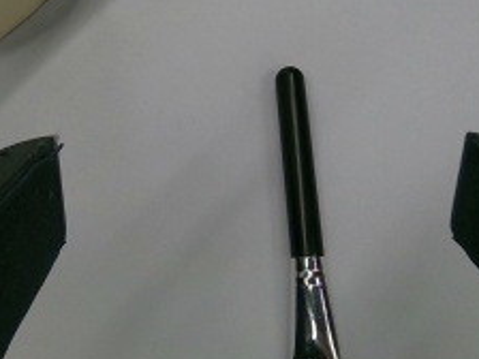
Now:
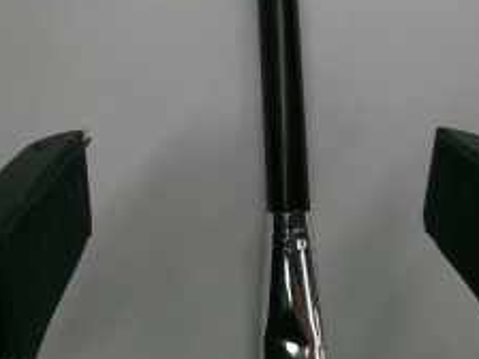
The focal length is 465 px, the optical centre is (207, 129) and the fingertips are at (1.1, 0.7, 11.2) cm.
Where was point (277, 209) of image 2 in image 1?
[298, 254]
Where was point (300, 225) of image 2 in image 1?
[317, 266]
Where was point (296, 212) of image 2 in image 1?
[313, 257]
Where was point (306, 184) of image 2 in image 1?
[321, 234]
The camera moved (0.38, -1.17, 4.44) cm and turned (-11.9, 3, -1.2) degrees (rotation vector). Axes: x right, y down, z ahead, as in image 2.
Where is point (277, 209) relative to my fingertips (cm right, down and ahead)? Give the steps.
In image 1: (298, 254)
Lens distortion: small
Without the rotation = (298, 254) rotated by (11.9, -3, 1.2) degrees = (269, 155)
Parallax in y = 155 - 209 = -54 px
Pixels from centre = 155 - 129 = 26 px
Depth = (focal length * move down - pixels from centre * move ahead) / parallax = (465 * (-1.17) - 26 * 4.44) / (-54) = (-544.05 - 115.44) / (-54) = -659.49 / (-54) = 12.2 cm
Right of the camera = (x - centre x) * depth / focal length = (277 - 207) * 12.2 / 465 = 1.8 cm
Down from the camera = (y - centre y) * depth / focal length = (209 - 129) * 12.2 / 465 = 2.1 cm
Offset = (right, down, depth) - fingertips = (1.8, 2.1, 12.2) - (1.1, 0.7, 11.2) = (0.7, 1.4, 1.0) cm
Between the fingers? maybe
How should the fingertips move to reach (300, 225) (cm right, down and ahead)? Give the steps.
In image 1: (317, 266)
Lens distortion: small
Without the rotation = (317, 266) rotated by (11.9, -3, 1.2) degrees = (286, 167)
Parallax in y = 167 - 225 = -58 px
Pixels from centre = 167 - 129 = 38 px
Depth = (focal length * move down - pixels from centre * move ahead) / parallax = (465 * (-1.17) - 38 * 4.44) / (-58) = (-544.05 - 168.72) / (-58) = -712.77 / (-58) = 12.3 cm
Right of the camera = (x - centre x) * depth / focal length = (300 - 207) * 12.3 / 465 = 2.5 cm
Down from the camera = (y - centre y) * depth / focal length = (225 - 129) * 12.3 / 465 = 2.5 cm
Offset = (right, down, depth) - fingertips = (2.5, 2.5, 12.3) - (1.1, 0.7, 11.2) = (1.4, 1.8, 1.1) cm
Between the fingers? no
